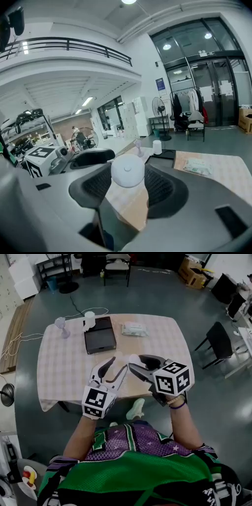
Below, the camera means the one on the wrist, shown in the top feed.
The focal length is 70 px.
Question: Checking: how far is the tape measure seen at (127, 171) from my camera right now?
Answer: 0.3 ft.

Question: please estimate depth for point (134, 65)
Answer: 9.5 ft.

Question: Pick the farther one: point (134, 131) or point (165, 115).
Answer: Point (134, 131).

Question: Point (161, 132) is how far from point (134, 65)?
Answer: 10.7 ft.

